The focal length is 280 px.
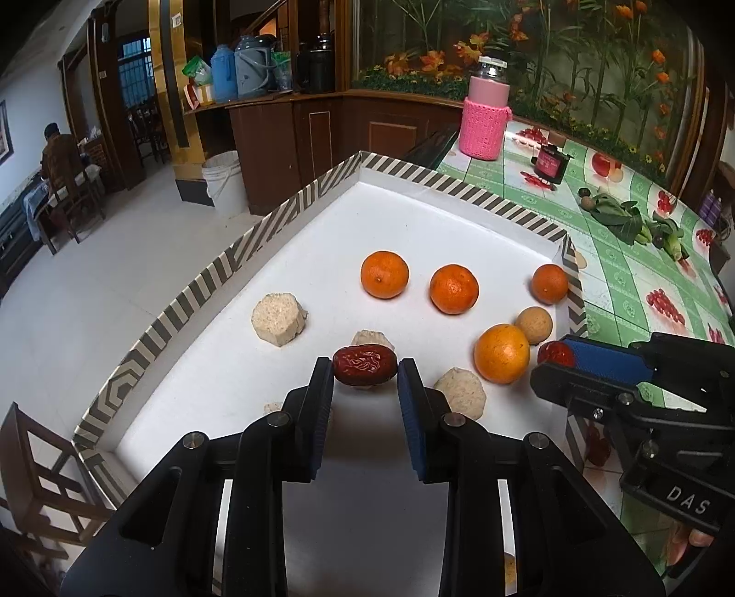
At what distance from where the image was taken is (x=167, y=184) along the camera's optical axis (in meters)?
2.161

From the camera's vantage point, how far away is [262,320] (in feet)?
0.494

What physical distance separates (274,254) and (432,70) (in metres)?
1.281

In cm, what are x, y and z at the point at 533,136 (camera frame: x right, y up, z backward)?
(37.0, 35.9, -46.2)

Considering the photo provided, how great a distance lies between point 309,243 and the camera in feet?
0.711

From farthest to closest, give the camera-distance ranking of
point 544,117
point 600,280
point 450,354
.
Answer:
point 544,117 > point 600,280 > point 450,354

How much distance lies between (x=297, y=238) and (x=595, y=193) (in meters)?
0.575

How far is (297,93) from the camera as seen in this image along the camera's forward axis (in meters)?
1.092

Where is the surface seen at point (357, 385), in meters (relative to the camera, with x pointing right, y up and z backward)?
(-0.003, -0.038, -0.122)

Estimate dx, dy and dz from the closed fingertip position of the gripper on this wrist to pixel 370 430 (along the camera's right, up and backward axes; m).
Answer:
(0.003, -0.031, -0.003)

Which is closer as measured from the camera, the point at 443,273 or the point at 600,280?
the point at 443,273

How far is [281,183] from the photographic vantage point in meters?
1.422

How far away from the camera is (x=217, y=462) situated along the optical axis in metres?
0.063

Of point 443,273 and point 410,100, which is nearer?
point 443,273

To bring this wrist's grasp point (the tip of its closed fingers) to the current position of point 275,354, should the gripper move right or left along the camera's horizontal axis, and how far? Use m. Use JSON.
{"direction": "left", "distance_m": 0.051}

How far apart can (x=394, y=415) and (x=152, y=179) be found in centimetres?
359.9

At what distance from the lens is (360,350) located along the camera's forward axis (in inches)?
4.89

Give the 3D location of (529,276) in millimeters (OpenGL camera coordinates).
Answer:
(145, 21, -218)

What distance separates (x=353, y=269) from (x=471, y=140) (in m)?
0.369

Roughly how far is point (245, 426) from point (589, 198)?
51.6 centimetres

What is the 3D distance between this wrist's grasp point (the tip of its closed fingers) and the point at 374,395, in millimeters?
23

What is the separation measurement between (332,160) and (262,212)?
1.856 feet

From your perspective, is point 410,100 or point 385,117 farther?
point 385,117

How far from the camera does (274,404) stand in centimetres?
13.2

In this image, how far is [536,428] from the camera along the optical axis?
133mm

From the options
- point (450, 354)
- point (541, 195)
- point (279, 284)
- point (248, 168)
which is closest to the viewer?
point (450, 354)

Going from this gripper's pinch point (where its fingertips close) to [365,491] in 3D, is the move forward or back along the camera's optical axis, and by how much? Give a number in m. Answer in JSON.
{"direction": "back", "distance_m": 0.018}
